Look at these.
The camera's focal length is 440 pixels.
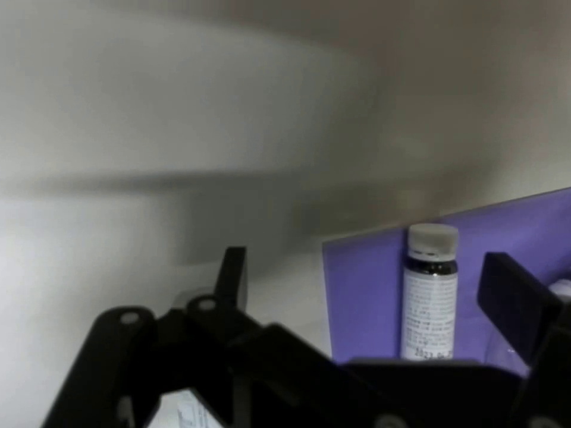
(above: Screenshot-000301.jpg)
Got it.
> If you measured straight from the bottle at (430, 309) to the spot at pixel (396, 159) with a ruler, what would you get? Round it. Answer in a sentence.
A straight line from the bottle at (430, 309) to the spot at pixel (396, 159) would be 7 cm long.
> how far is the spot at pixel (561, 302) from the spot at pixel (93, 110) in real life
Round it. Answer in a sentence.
The estimated distance from the spot at pixel (561, 302) to the spot at pixel (93, 110) is 16 cm.
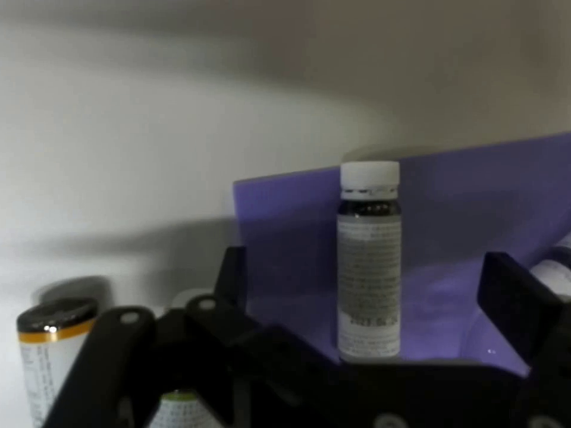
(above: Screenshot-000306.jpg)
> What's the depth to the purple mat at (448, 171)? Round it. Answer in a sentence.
From the viewpoint of this photo, the purple mat at (448, 171) is 19 cm away.
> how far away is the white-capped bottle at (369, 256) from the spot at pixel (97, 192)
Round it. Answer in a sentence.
Taking depth into account, the spot at pixel (97, 192) and the white-capped bottle at (369, 256) are 10 cm apart.
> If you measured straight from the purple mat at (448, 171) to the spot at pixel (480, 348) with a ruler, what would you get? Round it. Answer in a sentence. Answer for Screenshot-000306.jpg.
The distance separating the purple mat at (448, 171) and the spot at pixel (480, 348) is roughly 9 cm.
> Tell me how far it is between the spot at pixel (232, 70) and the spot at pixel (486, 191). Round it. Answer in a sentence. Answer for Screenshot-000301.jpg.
The vector from the spot at pixel (232, 70) to the spot at pixel (486, 191) has a length of 15 cm.
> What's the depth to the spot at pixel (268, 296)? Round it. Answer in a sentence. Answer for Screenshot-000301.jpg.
The photo places the spot at pixel (268, 296) at a depth of 19 cm.
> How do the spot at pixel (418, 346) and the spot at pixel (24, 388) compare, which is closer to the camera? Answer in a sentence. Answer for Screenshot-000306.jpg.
Depth-wise, of the spot at pixel (418, 346) and the spot at pixel (24, 388), the nearer is the spot at pixel (24, 388).
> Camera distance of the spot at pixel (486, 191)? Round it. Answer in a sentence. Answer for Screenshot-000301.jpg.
The camera sees the spot at pixel (486, 191) at a depth of 23 cm.
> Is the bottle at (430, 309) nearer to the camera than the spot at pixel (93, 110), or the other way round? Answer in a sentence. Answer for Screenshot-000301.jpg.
When the spot at pixel (93, 110) and the bottle at (430, 309) are compared by distance to the camera, the closer is the spot at pixel (93, 110).
